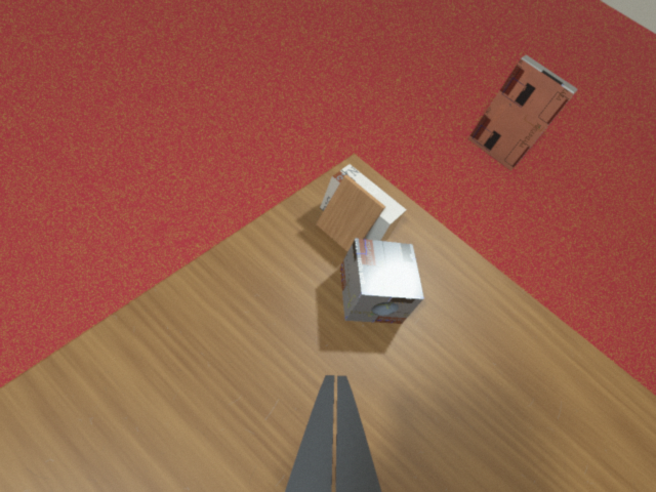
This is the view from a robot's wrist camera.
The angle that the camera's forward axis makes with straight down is 39 deg.
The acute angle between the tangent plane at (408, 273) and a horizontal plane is 0 deg.
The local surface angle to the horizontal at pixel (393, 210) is 0 deg.
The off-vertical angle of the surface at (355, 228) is 18 deg.
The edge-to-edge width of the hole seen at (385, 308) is 27 millimetres.
